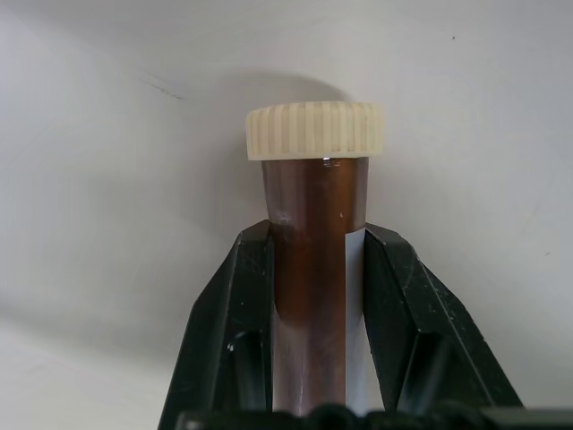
The z-distance from the camera to the brown test tube at (313, 268) is 0.080 m.
The z-distance from the camera to pixel (144, 70) is 0.098 m.
The z-distance from the camera to pixel (437, 202) is 0.102 m.
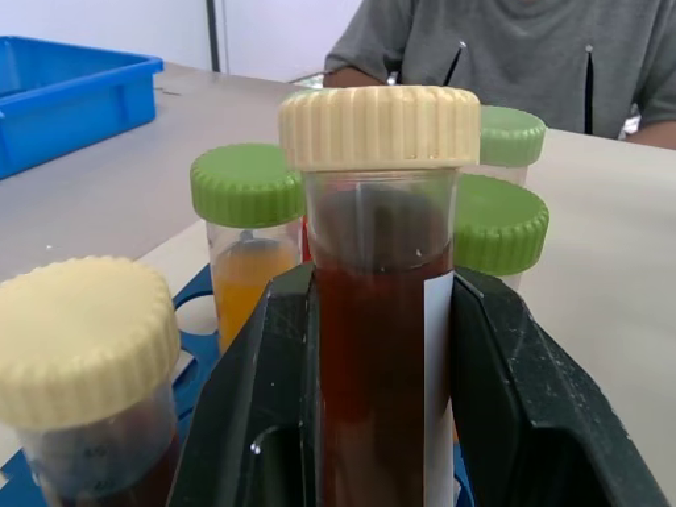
The z-distance from the camera to the dark brown test tube at (370, 373) is 0.084 m.
The z-distance from the camera to pixel (415, 502) is 0.091 m.
The z-distance from the camera to pixel (598, 74) is 0.741 m.
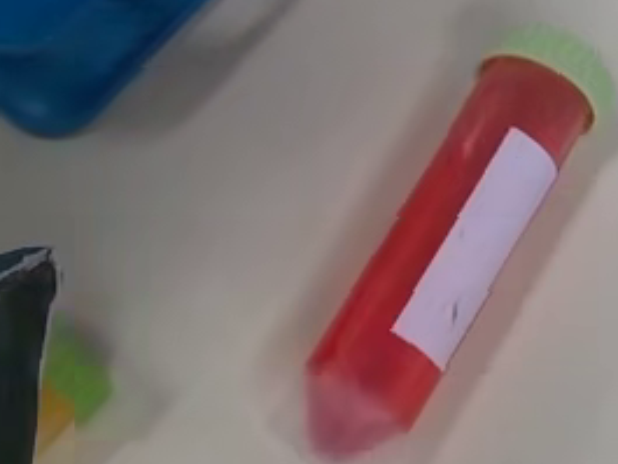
The z-distance from the camera to the loose red tube at (451, 248) is 0.222 m.
The z-distance from the camera to pixel (68, 173) is 0.237 m.
The z-distance from the camera to pixel (306, 194) is 0.244 m.
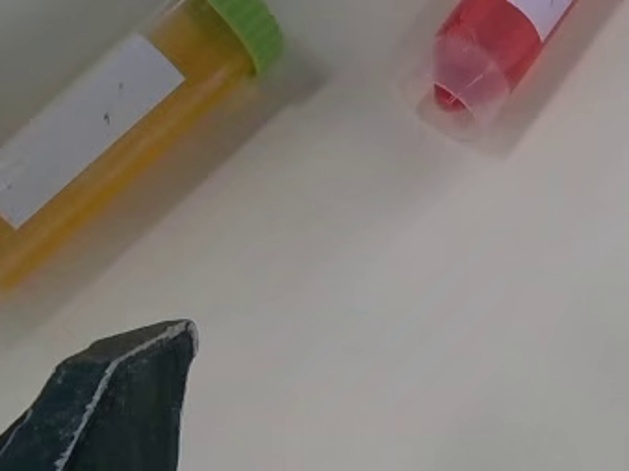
The z-distance from the camera to pixel (166, 143) is 0.210 m.
The z-distance from the camera to the yellow tube at (88, 141) is 0.194 m.
The z-distance from the camera to pixel (275, 50) is 0.213 m.
